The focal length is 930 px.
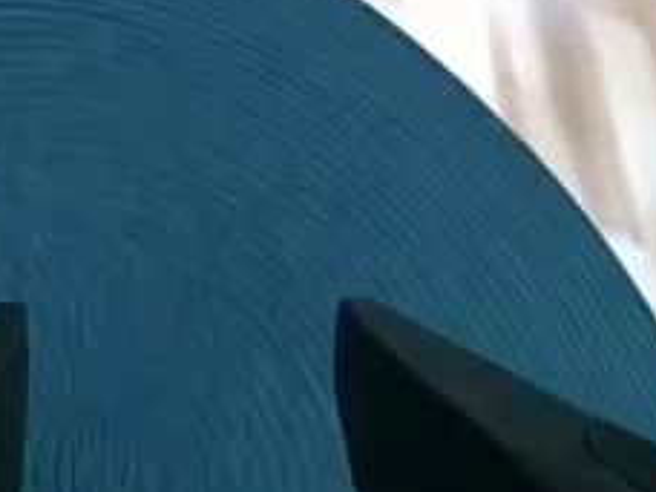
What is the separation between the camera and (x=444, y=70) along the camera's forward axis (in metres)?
0.343

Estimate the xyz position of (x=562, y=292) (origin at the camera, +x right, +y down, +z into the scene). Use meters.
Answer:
(0.071, 0.014, 0.322)

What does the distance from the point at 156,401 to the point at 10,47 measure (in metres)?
0.106

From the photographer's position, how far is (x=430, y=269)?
0.296 m

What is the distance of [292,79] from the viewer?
29.9 centimetres

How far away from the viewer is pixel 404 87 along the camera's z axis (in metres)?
0.326

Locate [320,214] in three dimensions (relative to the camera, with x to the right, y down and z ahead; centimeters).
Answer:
(-0.3, -0.9, 28.1)

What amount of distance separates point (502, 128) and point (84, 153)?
159 mm

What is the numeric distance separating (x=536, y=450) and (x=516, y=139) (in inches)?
10.99

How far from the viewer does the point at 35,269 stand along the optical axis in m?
0.222

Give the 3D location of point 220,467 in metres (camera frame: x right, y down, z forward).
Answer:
(-0.027, 0.053, 0.228)

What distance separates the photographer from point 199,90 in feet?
0.908

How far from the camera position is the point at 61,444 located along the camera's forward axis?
0.208m

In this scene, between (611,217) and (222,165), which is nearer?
(222,165)

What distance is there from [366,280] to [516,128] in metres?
0.102

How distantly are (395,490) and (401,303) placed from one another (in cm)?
18.7

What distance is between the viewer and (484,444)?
0.257ft

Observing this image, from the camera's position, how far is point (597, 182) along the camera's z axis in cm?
35.8

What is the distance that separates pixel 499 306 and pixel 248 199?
87mm
